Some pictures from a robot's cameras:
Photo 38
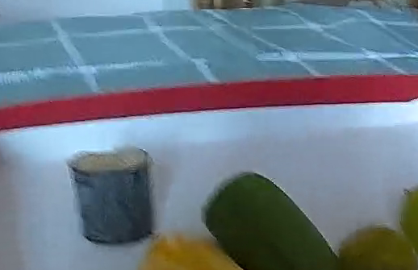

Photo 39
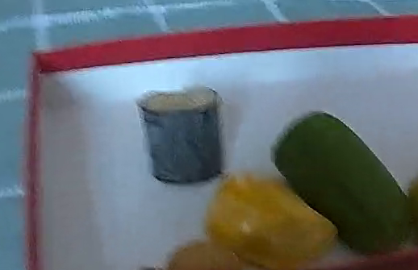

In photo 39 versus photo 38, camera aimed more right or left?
left
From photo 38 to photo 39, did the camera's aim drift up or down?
down
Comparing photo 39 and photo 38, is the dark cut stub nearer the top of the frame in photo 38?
no
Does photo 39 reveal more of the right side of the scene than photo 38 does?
no
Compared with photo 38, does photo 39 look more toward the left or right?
left
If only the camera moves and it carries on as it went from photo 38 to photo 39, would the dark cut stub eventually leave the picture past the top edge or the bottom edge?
the top edge
